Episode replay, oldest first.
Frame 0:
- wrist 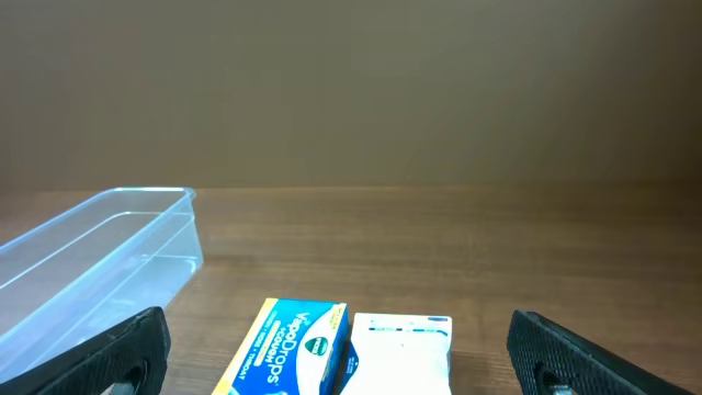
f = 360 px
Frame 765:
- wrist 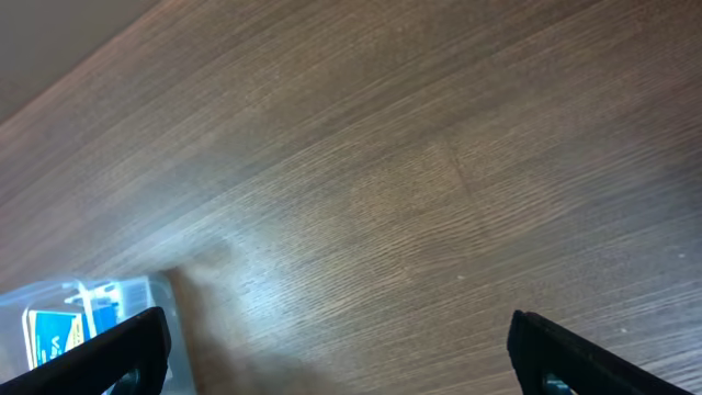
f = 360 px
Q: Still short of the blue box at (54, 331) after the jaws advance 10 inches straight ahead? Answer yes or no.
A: No.
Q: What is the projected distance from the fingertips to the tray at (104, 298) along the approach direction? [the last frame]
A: 7.0 inches.
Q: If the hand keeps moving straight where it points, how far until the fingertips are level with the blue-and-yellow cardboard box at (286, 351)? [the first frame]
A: 5.2 inches.
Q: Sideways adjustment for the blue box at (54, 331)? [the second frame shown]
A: Left: 10.1 inches.
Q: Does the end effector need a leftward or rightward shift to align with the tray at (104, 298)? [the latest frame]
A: Left.
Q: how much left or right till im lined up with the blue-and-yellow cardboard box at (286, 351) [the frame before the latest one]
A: Left: 1.9 inches.
